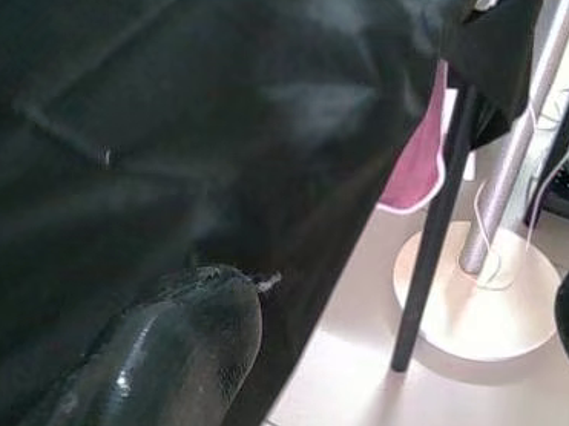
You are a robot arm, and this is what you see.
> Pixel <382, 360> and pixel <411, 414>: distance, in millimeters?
103 mm.
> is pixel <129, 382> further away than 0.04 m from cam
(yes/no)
Yes.
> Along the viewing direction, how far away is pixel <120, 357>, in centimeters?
6.8 cm.
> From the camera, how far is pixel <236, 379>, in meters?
0.094 m.
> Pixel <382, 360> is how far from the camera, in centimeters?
99.5 cm.
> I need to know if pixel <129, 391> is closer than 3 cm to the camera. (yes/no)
No.
